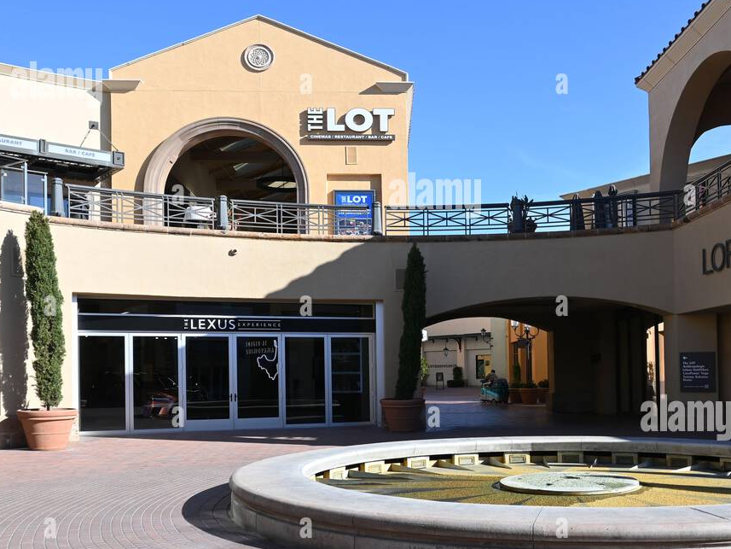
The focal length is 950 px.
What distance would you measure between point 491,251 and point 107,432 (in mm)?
9290

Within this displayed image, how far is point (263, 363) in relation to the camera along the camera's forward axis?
2180 cm

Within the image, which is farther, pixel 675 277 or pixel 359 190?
pixel 359 190

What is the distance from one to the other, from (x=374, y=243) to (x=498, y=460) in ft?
29.6

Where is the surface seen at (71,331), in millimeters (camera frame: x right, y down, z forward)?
(-6005, 1158, 19935)

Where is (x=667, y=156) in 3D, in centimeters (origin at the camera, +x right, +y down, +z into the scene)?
(714, -278, 2185)

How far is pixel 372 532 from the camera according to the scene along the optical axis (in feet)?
25.9

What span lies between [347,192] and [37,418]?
11.5m

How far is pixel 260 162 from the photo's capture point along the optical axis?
1301 inches

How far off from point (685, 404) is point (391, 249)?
734 centimetres

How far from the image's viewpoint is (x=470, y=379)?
184 ft

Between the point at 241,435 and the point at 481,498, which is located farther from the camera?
the point at 241,435

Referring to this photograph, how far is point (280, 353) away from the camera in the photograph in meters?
21.9

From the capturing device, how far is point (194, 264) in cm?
2087

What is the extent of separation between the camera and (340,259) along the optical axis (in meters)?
21.7

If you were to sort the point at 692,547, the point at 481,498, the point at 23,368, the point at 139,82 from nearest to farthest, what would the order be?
the point at 692,547, the point at 481,498, the point at 23,368, the point at 139,82

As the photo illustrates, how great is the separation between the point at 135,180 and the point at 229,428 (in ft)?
26.8

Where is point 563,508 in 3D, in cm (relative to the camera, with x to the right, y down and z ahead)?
(160, 189, 762)

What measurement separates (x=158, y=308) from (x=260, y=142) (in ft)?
32.2

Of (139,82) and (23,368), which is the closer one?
(23,368)

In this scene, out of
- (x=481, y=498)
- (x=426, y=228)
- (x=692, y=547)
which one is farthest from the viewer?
(x=426, y=228)

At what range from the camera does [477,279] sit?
22.0 metres

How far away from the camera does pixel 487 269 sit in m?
21.9
